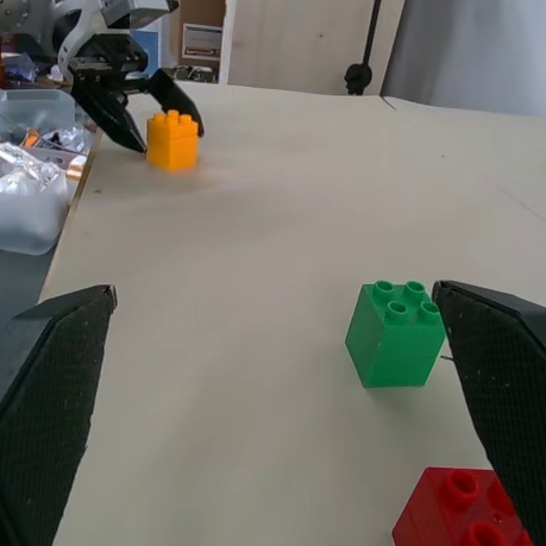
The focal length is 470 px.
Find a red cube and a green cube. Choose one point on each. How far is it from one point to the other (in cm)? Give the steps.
Red cube: pixel (464, 510), depth ~ 13.4 cm
Green cube: pixel (395, 331), depth ~ 20.6 cm
Difference in the image plane ~ 4.1 cm
Depth difference = 20.6 - 13.4 = 7.2 cm
Straight-line distance = sqrt(difference in the image plane**2 + depth difference**2) = sqrt(4.1**2 + 7.2**2) = 8.3 cm
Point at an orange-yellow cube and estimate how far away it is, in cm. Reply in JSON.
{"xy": [174, 139], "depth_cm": 40.1}
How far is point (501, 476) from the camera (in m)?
0.077
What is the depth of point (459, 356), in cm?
9.4
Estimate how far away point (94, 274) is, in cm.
27.3
